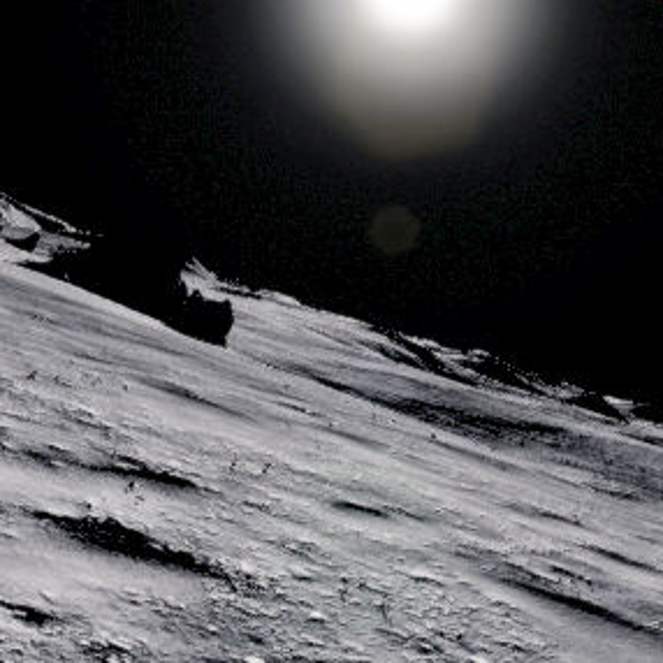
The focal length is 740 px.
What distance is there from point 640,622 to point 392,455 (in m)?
3.52

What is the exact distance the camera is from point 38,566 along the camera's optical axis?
8.05ft

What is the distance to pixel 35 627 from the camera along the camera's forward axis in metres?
2.08

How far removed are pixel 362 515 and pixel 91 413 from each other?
76.2 inches

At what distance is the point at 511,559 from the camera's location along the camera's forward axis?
448 cm

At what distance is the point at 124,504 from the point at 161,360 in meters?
6.20

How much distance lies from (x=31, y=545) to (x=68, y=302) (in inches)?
478

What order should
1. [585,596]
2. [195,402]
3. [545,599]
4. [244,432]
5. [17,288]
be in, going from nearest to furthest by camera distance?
[545,599]
[585,596]
[244,432]
[195,402]
[17,288]

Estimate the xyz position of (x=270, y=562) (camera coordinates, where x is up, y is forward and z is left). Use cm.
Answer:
(-95, 315, 24)

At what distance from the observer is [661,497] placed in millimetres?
54480

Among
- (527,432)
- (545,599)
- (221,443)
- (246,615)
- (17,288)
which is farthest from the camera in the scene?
(527,432)

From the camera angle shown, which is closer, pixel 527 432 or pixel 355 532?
pixel 355 532

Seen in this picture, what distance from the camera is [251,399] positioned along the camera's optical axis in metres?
8.25

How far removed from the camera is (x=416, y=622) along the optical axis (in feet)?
9.65

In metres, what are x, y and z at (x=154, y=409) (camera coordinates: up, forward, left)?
(-0.60, 5.90, 1.35)

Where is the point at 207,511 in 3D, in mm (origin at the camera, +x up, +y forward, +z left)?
(-851, 3613, 572)

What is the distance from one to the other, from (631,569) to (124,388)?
4.19m

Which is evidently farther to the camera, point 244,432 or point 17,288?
point 17,288

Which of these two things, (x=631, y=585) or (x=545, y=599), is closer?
(x=545, y=599)

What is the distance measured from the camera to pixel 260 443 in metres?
5.80

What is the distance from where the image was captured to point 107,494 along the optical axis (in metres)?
3.41

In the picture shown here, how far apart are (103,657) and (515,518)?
14.7ft

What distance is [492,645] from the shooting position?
2949 mm
